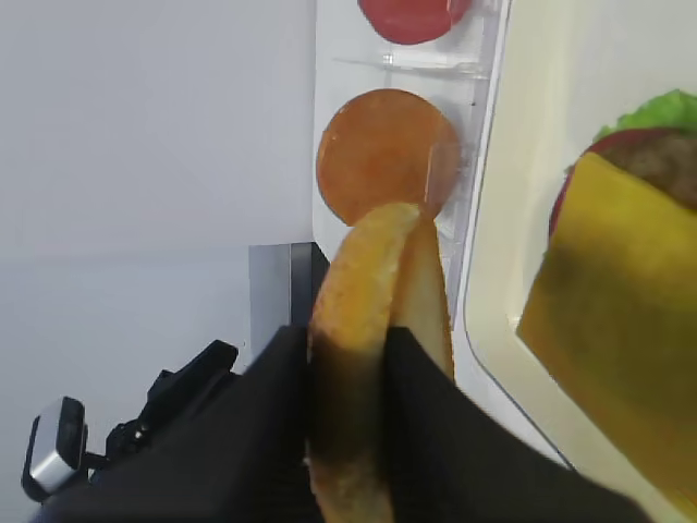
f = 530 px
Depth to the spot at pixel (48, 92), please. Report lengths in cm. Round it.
Around 68cm.

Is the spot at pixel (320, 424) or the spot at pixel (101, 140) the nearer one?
The spot at pixel (320, 424), I think.

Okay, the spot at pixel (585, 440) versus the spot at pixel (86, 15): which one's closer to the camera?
I'd say the spot at pixel (585, 440).

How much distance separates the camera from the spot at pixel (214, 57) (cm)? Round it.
73cm.

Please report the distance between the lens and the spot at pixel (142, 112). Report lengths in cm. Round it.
72cm or so.

